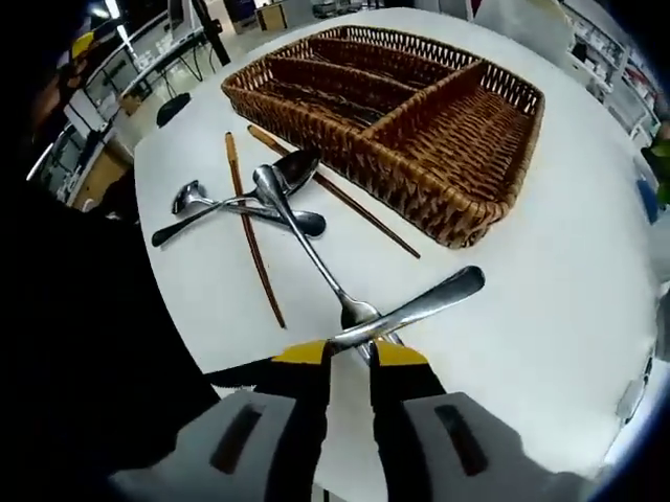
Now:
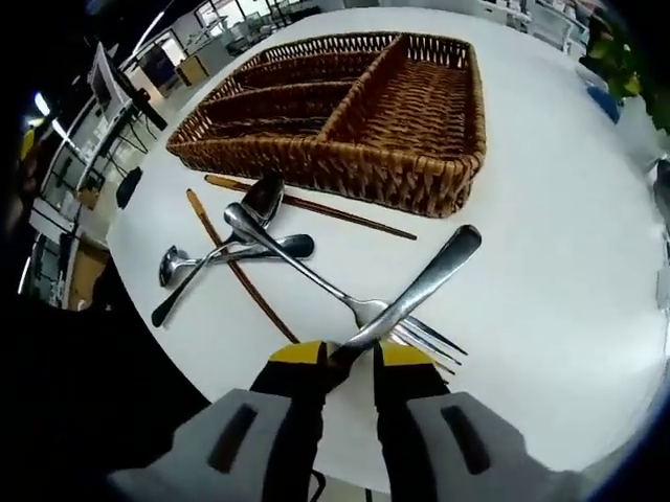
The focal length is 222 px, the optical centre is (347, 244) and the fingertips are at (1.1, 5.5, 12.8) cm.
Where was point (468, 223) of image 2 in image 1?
[476, 264]
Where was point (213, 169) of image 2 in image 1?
[257, 122]
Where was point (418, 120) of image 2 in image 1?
[466, 148]
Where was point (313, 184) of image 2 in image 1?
[345, 171]
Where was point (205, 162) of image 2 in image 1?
[253, 113]
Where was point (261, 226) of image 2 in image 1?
[284, 194]
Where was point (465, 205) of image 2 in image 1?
[476, 244]
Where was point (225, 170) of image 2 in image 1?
[269, 127]
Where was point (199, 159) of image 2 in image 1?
[248, 109]
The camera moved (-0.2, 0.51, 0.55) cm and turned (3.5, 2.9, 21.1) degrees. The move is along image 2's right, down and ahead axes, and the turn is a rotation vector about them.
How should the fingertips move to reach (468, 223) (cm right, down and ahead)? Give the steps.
Match in image 1: (476, 264)
Lens distortion: too large to triangulate
Depth by eye ≈ 14.0 cm
Right of the camera ≈ 8.6 cm
Down from the camera ≈ -1.5 cm
From the fingertips = (right, down, depth) − fingertips = (8.6, -1.5, 14.0) − (1.1, 5.5, 12.8) = (7.5, -7.0, 1.2) cm
Is that point where the fingertips would close? no
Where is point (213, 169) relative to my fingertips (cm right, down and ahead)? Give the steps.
Match in image 1: (257, 122)
Lens distortion: too large to triangulate
Depth by eye ≈ 21.1 cm
Right of the camera ≈ -15.4 cm
Down from the camera ≈ -8.6 cm
From the fingertips = (right, down, depth) − fingertips = (-15.4, -8.6, 21.1) − (1.1, 5.5, 12.8) = (-16.5, -14.1, 8.3) cm
Is that point where the fingertips would close? no
